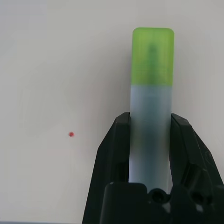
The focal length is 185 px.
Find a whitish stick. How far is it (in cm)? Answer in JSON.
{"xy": [150, 112], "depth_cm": 10.6}
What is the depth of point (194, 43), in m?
0.152
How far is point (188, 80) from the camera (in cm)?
15.1
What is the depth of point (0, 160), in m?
0.167
